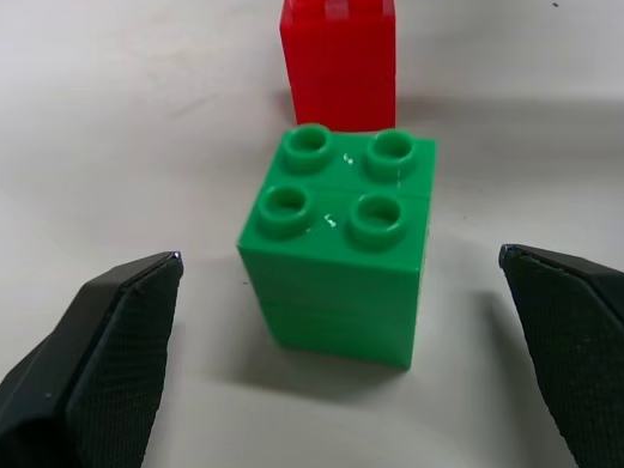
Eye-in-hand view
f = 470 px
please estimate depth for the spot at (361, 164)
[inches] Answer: approximately 3.8 inches
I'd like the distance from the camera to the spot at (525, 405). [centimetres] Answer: approximately 9.6 centimetres
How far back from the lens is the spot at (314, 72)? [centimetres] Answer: approximately 14.1 centimetres
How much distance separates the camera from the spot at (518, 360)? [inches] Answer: approximately 4.0 inches
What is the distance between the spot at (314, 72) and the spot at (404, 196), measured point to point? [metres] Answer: approximately 0.068 metres
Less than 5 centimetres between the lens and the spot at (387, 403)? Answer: no
